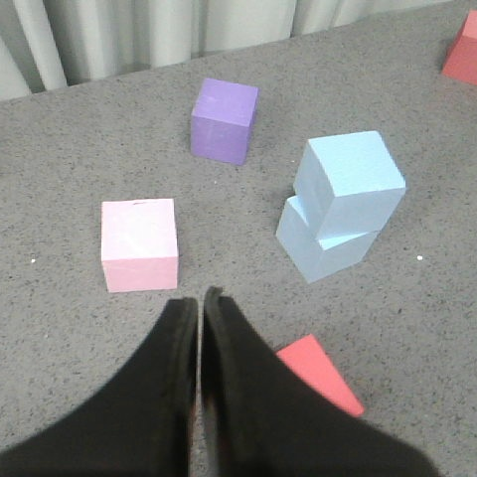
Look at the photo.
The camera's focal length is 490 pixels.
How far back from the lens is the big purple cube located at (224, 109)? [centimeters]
49.4 cm
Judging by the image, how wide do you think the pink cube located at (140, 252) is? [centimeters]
6.1 cm
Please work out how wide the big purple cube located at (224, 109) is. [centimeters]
6.2 cm
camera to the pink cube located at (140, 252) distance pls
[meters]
0.395 m
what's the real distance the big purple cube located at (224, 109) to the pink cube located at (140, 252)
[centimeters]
18.5 cm
